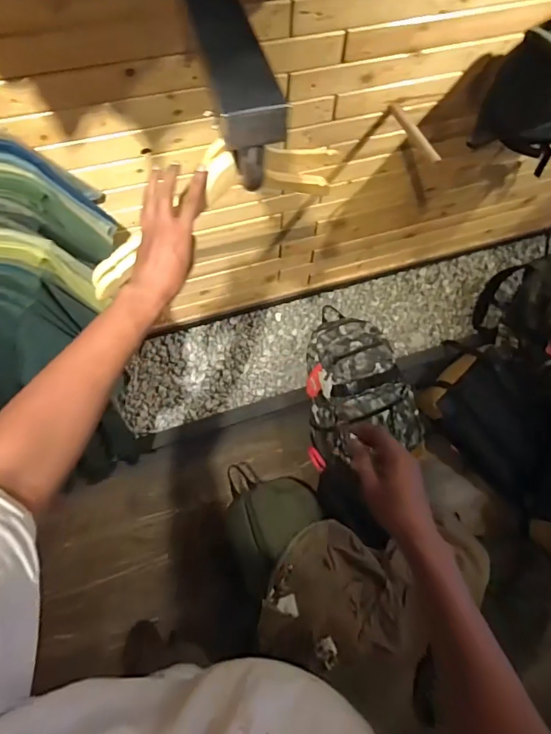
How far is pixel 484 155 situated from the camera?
1262 millimetres

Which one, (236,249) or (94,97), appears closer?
(94,97)

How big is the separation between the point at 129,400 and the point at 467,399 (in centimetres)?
109.0

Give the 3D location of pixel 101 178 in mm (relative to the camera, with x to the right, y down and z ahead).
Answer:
(-381, -420, 927)

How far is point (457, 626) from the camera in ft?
1.70

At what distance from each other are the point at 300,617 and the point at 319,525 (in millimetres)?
199

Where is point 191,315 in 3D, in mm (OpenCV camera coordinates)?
(-288, -198, 1553)

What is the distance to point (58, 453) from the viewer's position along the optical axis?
454 mm

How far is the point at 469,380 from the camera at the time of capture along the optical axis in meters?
1.49

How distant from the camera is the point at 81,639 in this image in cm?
140.9

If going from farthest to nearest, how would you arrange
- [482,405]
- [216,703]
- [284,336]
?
[284,336], [482,405], [216,703]

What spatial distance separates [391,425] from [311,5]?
1.09m

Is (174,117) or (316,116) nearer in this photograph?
(174,117)

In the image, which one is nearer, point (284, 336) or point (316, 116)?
point (316, 116)

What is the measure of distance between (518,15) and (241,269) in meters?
0.95

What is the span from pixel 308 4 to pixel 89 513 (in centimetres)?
144.0

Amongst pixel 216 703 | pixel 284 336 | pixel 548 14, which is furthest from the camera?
pixel 284 336

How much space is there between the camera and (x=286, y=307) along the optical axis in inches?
65.56

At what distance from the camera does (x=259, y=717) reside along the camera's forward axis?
0.41 m

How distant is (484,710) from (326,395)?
0.92 metres

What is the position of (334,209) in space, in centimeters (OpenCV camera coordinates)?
(17.5, -47.2, 126.0)

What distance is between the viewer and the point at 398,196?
127.5 cm

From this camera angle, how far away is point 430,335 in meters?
1.67
